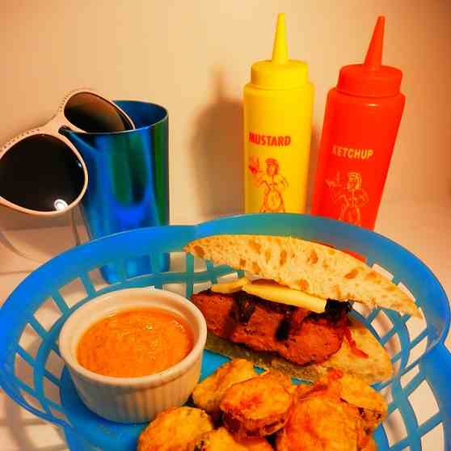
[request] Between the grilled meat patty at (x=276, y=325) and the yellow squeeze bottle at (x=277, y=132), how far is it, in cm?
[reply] 13.2
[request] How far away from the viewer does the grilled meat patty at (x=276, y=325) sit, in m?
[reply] 0.427
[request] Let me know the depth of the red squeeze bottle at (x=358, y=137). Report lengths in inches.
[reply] 17.9
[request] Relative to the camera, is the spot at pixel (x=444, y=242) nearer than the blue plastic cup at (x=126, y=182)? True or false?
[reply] False
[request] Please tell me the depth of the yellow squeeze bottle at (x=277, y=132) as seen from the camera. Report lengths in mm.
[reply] 462
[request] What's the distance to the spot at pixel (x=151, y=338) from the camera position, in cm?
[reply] 40.5
